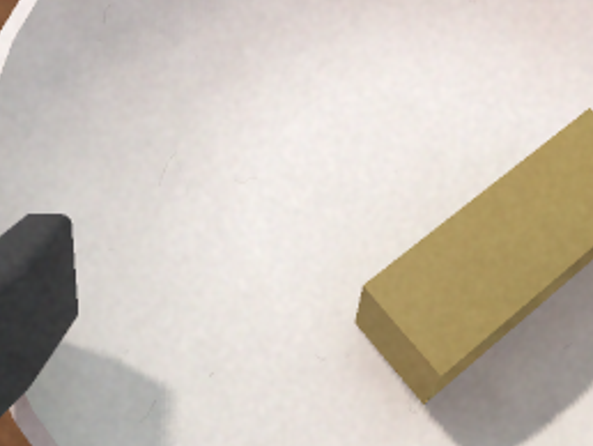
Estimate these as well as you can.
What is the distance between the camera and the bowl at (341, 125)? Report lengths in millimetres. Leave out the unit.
211
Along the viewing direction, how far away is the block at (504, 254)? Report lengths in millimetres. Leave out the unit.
174
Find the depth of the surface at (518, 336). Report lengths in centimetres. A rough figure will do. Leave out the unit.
19
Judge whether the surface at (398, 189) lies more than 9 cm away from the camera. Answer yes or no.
yes
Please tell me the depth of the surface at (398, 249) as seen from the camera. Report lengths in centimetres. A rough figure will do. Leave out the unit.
20
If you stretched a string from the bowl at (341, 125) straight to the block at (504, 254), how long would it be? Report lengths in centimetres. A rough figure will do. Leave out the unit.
5
